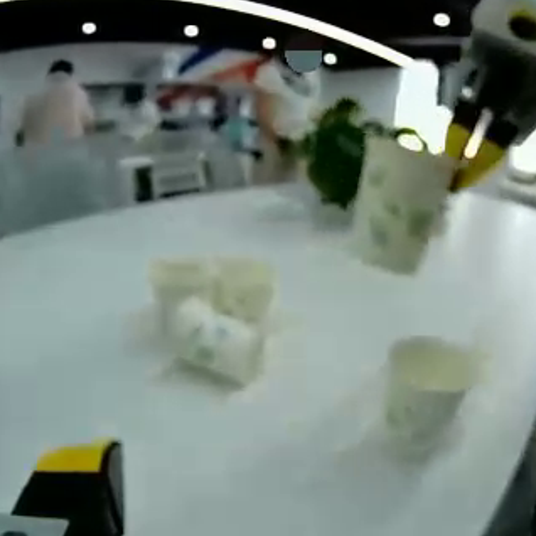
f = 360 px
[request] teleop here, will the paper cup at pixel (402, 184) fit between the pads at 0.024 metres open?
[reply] No.
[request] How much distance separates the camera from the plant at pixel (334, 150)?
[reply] Roughly 0.81 metres.
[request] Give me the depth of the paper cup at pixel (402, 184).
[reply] Roughly 0.22 metres.
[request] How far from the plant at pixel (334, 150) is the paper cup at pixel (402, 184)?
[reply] Roughly 0.65 metres.
